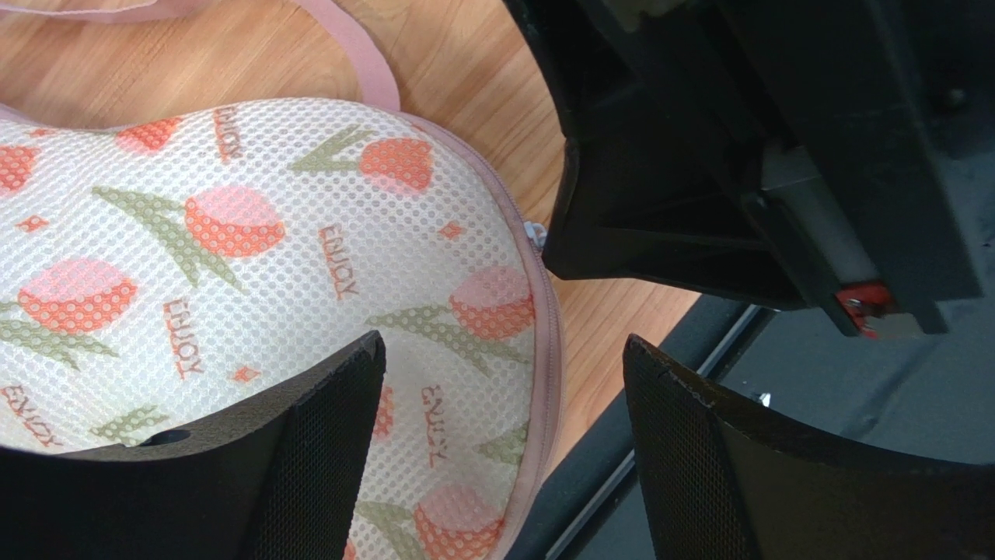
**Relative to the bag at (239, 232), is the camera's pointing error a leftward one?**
No

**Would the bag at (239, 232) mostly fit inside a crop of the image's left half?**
Yes

